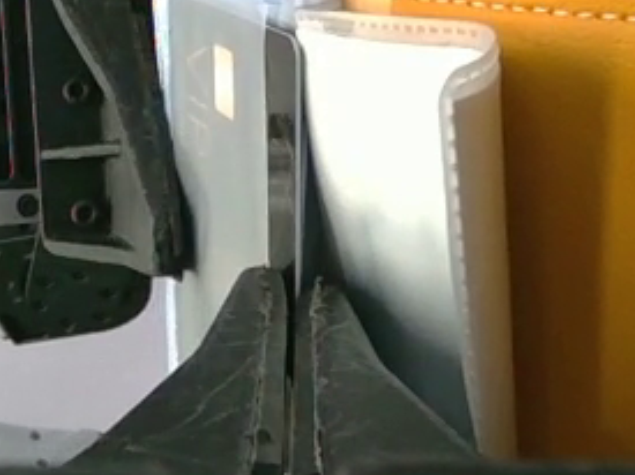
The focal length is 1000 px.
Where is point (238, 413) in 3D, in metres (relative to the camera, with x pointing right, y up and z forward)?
(-0.007, -0.016, 0.091)

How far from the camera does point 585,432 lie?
0.11 metres

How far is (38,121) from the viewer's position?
24.0cm

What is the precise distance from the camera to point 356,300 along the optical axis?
0.13 meters

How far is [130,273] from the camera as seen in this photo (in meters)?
0.36

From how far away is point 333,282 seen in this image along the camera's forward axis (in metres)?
0.13

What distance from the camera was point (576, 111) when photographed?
0.10 metres

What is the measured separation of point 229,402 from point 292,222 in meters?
0.04

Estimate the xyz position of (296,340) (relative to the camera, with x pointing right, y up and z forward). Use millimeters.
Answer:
(-2, -12, 119)

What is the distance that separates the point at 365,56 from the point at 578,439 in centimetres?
4.9

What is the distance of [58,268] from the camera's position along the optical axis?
36.2cm

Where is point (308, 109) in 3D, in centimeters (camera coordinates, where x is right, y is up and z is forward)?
(-0.1, 1.7, 12.7)

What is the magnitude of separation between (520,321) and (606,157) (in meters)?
0.02

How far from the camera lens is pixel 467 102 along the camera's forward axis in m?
0.10

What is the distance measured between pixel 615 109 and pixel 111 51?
5.31 inches

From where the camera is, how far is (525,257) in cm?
11.2

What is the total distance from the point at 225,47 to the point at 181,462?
0.09 meters
